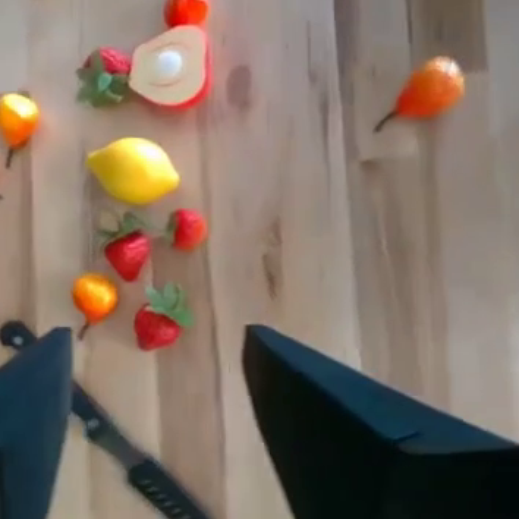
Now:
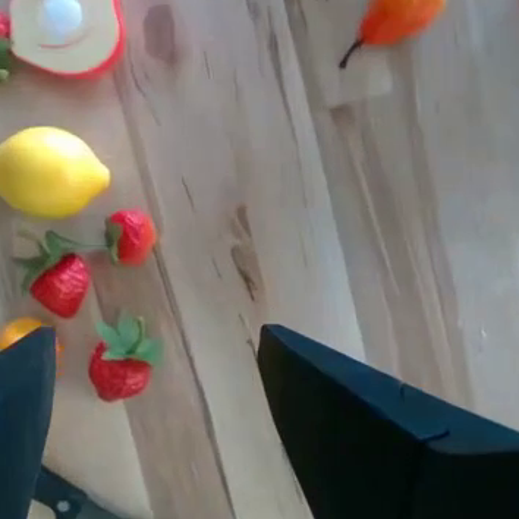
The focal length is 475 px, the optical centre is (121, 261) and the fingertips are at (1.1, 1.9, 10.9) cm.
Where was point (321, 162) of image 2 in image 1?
[348, 200]
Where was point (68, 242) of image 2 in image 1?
[139, 223]
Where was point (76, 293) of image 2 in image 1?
[137, 262]
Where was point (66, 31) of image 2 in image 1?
[168, 75]
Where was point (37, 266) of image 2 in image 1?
[112, 235]
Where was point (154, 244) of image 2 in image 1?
[204, 239]
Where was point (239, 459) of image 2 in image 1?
[237, 421]
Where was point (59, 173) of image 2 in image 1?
[142, 173]
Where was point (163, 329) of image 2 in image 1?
[197, 303]
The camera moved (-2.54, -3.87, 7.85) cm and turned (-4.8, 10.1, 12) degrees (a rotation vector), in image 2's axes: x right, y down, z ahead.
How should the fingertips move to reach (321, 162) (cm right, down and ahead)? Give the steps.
Same point in image 1: (348, 200)
Lens distortion: small
Without the rotation = (348, 200) rotated by (4.8, -10.1, -12) degrees = (235, 129)
Shift in x = 235 - 321 = -86 px
Pixels from centre = 235 - 121 = 114 px
Depth = (focal length × move right - pixels from centre × move ahead) / shift = (475 × (-2.54) - 114 × 7.85) / (-86) = (-1206.5 - 894.9) / (-86) = -2101.4 / (-86) = 24.4 cm
Right of the camera = (x - centre x) × depth / focal length = (321 - 121) × 24.4 / 475 = 10.3 cm
Down from the camera = (y - centre y) × depth / focal length = (162 - 261) × 24.4 / 475 = -5.1 cm
From the fingertips = (right, down, depth) - fingertips = (10.3, -5.1, 24.4) - (1.1, 1.9, 10.9) = (9.2, -7.0, 13.5) cm
Between the fingers? no
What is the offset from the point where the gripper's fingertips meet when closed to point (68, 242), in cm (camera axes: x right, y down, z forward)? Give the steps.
Same point in image 1: (139, 223)
Lens distortion: small
Without the rotation = (139, 223) rotated by (4.8, -10.1, -12) degrees = (42, 188)
Shift in y = 188 - 242 = -54 px
Pixels from centre = 188 - 261 = -73 px
Depth = (focal length × move down - pixels from centre × move ahead) / shift = (475 × (-3.87) - (-73) × 7.85) / (-54) = (-1838.25 - (-573.05)) / (-54) = -1265.2 / (-54) = 23.4 cm
Right of the camera = (x - centre x) × depth / focal length = (68 - 121) × 23.4 / 475 = -2.6 cm
Down from the camera = (y - centre y) × depth / focal length = (242 - 261) × 23.4 / 475 = -0.9 cm
From the fingertips = (right, down, depth) - fingertips = (-2.6, -0.9, 23.4) - (1.1, 1.9, 10.9) = (-3.7, -2.8, 12.5) cm
Between the fingers? no
